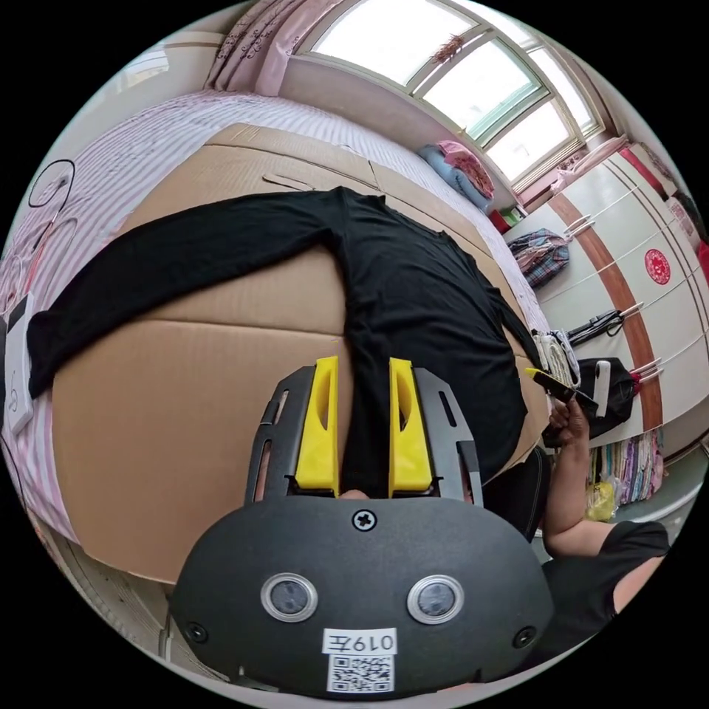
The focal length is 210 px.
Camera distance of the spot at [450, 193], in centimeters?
It's roughly 132.2 centimeters from the lens.

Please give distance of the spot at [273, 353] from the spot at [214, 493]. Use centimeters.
Straight line: 18.3 centimeters.

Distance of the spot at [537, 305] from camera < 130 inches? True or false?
True

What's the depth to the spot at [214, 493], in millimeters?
Roughly 164 millimeters from the viewpoint.

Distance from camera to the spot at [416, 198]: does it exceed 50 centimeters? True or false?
True

